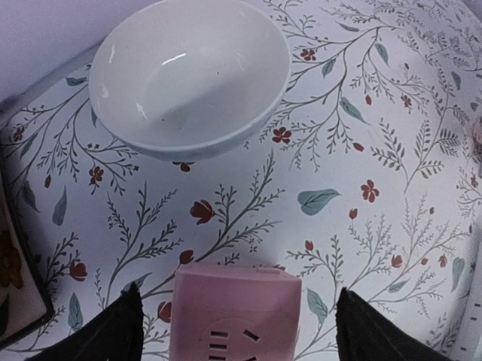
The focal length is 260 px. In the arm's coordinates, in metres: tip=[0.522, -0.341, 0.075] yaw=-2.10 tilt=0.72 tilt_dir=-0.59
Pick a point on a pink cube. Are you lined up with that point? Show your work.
Pink cube: at (236, 313)
Where the gripper would land if lowered straight down: (238, 301)
Offset right in the picture: about -0.001 m
Offset up in the picture: about -0.005 m
Picture right, in the arm's axes = (cos(yaw), sin(yaw)) = (cos(-2.10), sin(-2.10)) = (-0.505, -0.863)
Picture up, in the arm's axes = (-sin(yaw), cos(yaw)) = (0.863, -0.505)
Move = offset right * picture right + offset up * picture up = -0.001 * (-0.505, -0.863) + (-0.005) * (0.863, -0.505) = (-0.004, 0.003) m
Goal = tip + move = (0.522, -0.341) + (-0.004, 0.003) = (0.518, -0.338) m
Distance to move = sqrt((-0.004)^2 + 0.003^2) = 0.005 m
Lined up (within 0.02 m)? 0.005 < 0.02, so yes
